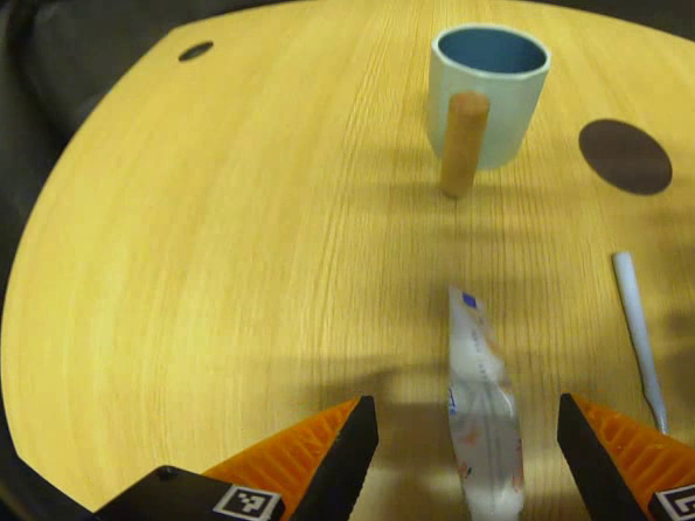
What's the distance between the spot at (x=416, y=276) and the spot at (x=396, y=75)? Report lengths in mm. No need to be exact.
Roughly 209 mm in a straight line.
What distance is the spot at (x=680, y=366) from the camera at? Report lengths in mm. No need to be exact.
147 mm, roughly.
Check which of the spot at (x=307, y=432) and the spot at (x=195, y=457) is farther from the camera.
Farther: the spot at (x=195, y=457)
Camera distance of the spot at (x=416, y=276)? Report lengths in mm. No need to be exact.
204 mm, roughly.
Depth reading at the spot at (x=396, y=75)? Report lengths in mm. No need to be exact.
Roughly 287 mm from the viewpoint.
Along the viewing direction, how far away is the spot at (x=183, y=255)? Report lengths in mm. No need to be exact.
241 mm or so.
